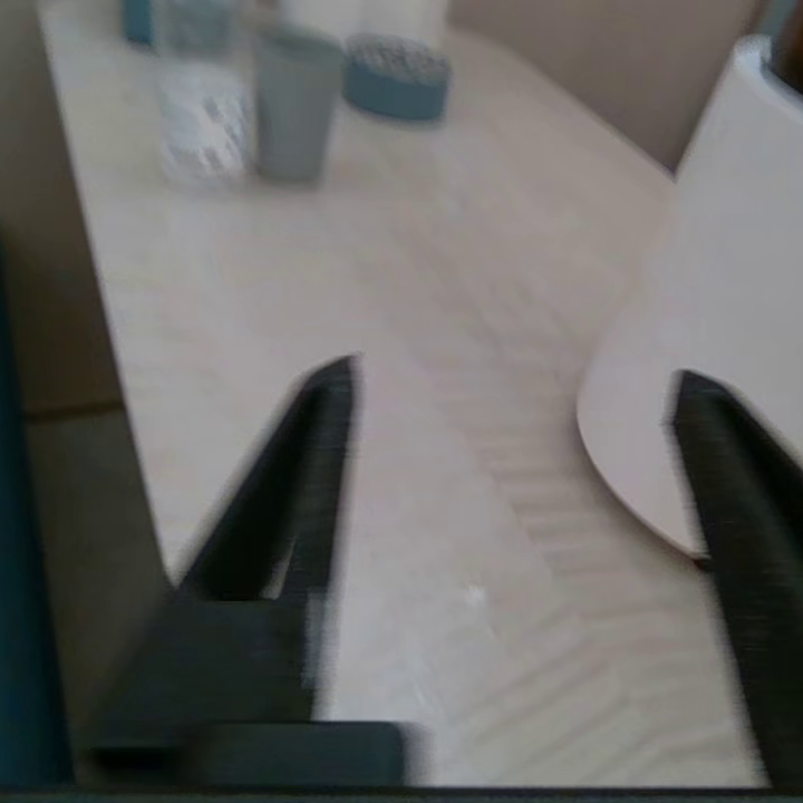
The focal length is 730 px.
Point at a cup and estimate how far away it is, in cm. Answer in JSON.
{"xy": [296, 54], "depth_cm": 65.4}
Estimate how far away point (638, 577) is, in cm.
41.5
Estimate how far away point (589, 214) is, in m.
0.782
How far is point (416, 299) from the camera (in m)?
0.583
